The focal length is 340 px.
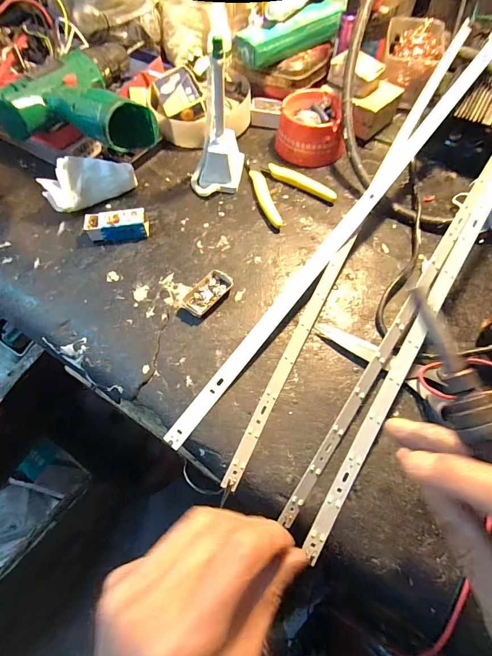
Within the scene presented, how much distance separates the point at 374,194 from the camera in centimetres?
33.3

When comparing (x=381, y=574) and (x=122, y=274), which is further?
(x=122, y=274)

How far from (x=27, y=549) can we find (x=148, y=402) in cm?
58.2

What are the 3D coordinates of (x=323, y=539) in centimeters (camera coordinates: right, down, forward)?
(5.5, 14.9, 23.5)

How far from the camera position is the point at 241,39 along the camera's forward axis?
15.77 inches

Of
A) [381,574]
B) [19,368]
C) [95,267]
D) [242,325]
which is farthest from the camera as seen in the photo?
[19,368]

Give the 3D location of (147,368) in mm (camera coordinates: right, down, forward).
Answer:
(-85, 35, 291)

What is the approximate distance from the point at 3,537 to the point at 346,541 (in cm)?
81.3

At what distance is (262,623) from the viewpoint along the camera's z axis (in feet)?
0.592

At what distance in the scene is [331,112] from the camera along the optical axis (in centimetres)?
41.2

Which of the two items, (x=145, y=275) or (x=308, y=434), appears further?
(x=145, y=275)

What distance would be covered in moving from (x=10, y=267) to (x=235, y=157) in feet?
0.885

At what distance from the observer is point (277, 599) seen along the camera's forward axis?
0.615 ft

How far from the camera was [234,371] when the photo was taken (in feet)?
0.936

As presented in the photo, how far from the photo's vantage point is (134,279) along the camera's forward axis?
0.334 m

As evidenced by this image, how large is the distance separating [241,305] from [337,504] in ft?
0.599

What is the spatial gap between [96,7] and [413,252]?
1.590 ft

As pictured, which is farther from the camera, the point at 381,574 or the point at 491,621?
the point at 381,574

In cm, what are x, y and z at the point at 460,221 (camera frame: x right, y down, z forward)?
(19.2, -9.5, 29.7)

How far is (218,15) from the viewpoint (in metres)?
0.442

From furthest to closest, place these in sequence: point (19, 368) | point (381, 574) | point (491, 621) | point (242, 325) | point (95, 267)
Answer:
1. point (19, 368)
2. point (95, 267)
3. point (242, 325)
4. point (381, 574)
5. point (491, 621)

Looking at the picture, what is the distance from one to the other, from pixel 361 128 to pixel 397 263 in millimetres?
197

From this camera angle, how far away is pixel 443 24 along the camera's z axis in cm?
44.8
